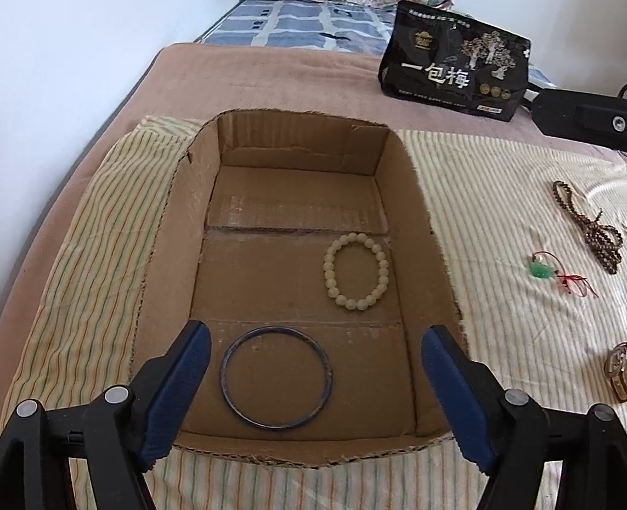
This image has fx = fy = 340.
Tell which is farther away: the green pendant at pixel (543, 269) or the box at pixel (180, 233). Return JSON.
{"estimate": "green pendant"}
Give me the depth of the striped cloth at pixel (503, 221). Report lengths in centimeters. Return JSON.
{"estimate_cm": 31.5}
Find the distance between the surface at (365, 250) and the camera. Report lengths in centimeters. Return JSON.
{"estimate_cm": 27.4}
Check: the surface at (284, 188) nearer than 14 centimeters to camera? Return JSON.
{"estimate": false}
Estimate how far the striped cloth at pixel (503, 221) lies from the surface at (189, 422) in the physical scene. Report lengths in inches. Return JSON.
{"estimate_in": 13.2}
